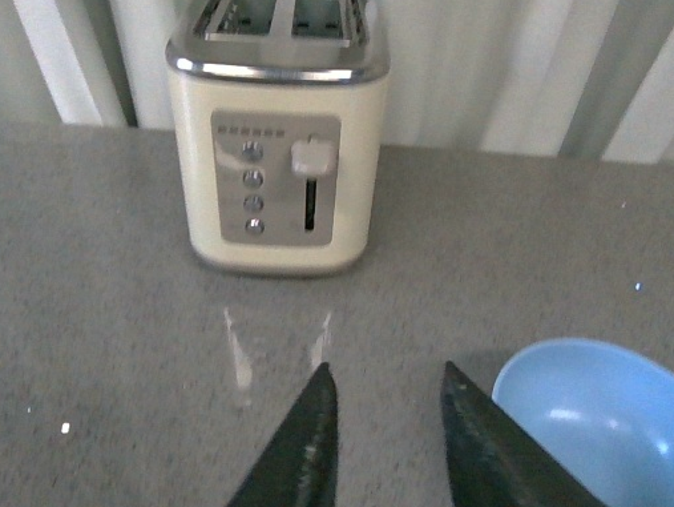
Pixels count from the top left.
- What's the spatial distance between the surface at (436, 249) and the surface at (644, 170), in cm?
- roughly 36.2 centimetres
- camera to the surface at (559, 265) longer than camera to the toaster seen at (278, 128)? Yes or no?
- yes
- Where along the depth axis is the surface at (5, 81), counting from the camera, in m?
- roughly 0.626 metres
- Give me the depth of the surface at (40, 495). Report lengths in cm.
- roughly 30.9 centimetres
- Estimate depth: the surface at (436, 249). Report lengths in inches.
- roughly 21.2 inches
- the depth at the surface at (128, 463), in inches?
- roughly 13.0 inches
